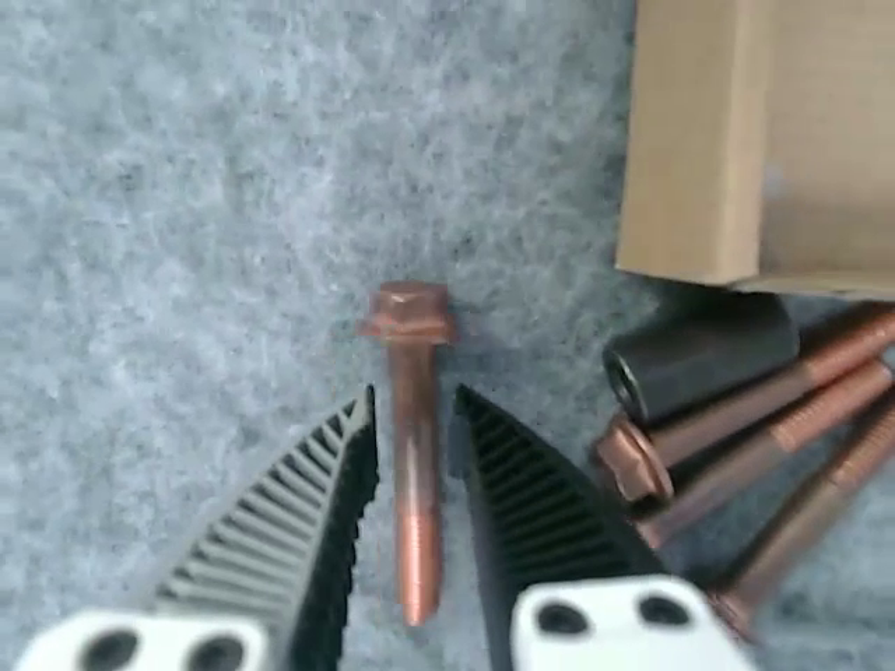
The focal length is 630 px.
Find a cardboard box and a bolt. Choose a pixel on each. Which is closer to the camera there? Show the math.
Cardboard box: at (698, 140), depth ~ 10.4 cm
Bolt: at (409, 482), depth ~ 13.2 cm
Comparison: 10.4 < 13.2
Closer to the camera: cardboard box
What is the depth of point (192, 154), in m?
0.130
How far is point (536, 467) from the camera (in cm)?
10.4
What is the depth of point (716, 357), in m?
0.131
